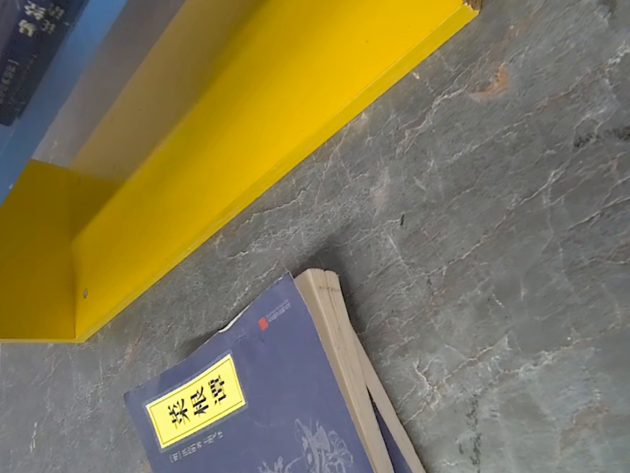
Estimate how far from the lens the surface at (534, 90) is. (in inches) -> 8.0
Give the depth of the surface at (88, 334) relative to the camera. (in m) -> 0.494
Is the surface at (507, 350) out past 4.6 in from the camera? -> Yes
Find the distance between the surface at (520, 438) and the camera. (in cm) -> 17.9
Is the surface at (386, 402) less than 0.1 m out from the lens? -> No
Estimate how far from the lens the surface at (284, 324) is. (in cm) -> 24.1
